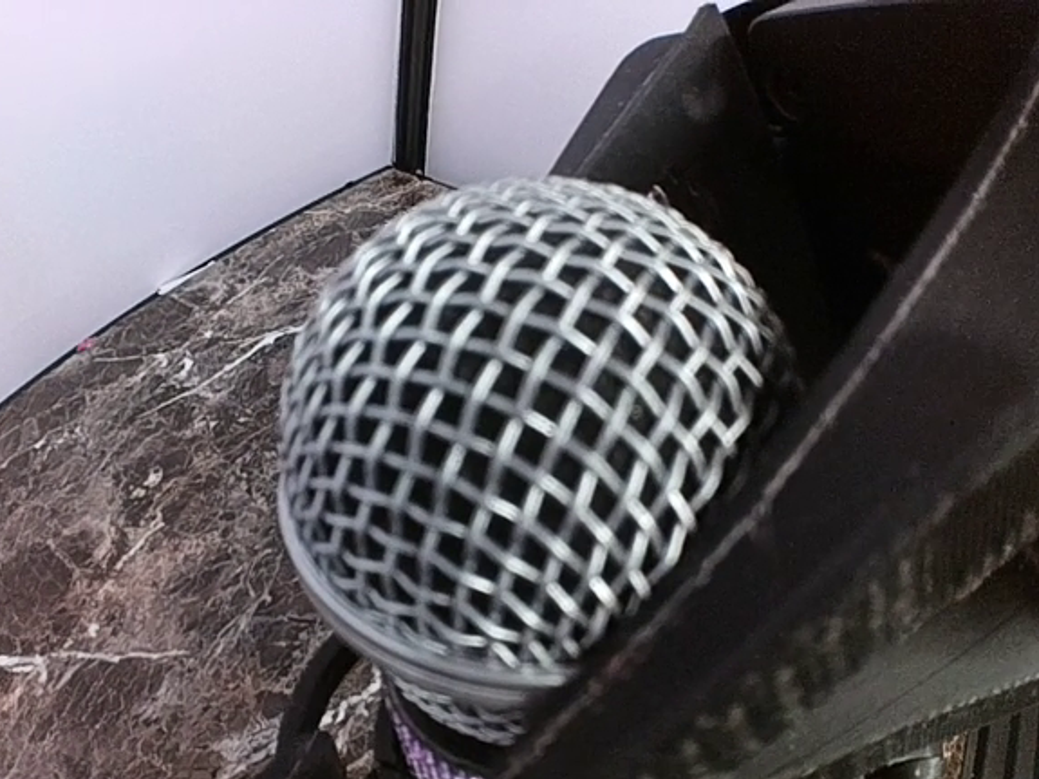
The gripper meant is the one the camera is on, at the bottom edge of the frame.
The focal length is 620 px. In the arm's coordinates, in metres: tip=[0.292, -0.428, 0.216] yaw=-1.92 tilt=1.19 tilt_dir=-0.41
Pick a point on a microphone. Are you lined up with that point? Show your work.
Microphone: pixel (539, 369)
Spot straight below the gripper: (535, 764)
Gap right in the picture ≈ -0.012 m
Gap up in the picture ≈ 0.003 m
Picture right, in the arm's axes = (cos(yaw), sin(yaw)) = (cos(-1.92), sin(-1.92)) = (-0.342, -0.940)
Picture up, in the arm's axes = (-sin(yaw), cos(yaw)) = (0.940, -0.342)
Move = gap right × picture right + gap up × picture up = -0.012 × (-0.342, -0.940) + 0.003 × (0.940, -0.342) = (0.007, 0.010) m
Goal = tip + move = (0.292, -0.428) + (0.007, 0.010) = (0.299, -0.418) m
Length of the move = √(0.007² + 0.010²) = 0.012 m
Lined up (within 0.02 m)? 0.012 < 0.02, so yes
